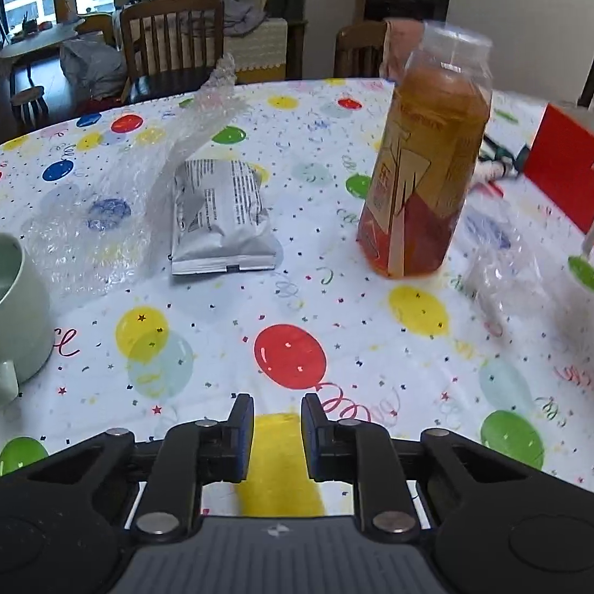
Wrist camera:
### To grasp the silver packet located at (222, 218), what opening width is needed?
Just about 72 mm.

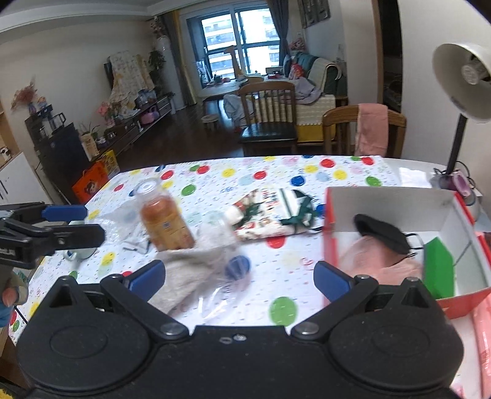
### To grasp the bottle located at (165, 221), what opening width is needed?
Just about 60 mm.

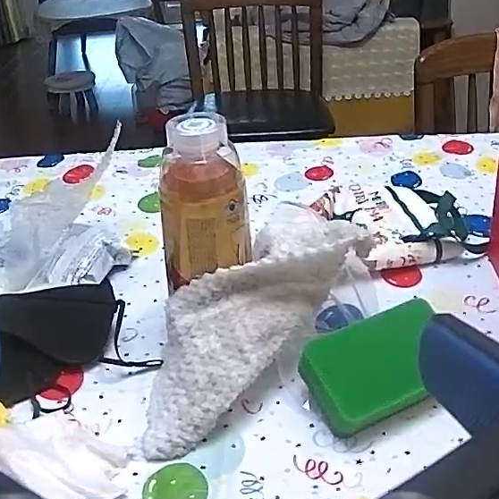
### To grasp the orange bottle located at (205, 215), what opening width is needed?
Just about 60 mm.

